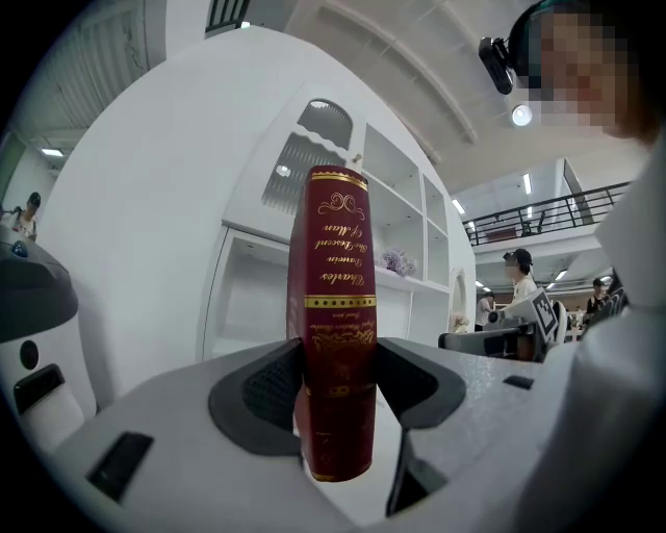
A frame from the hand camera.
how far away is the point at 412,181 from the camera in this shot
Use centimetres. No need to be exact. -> About 74 centimetres from the camera.
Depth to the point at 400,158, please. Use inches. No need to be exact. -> It's roughly 27 inches from the lens.
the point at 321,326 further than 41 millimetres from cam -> Yep
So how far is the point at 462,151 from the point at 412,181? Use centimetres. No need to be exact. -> 536 centimetres or so.
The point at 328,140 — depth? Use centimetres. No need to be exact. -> That's 40 centimetres.
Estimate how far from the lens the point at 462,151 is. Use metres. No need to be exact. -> That's 3.38 metres.
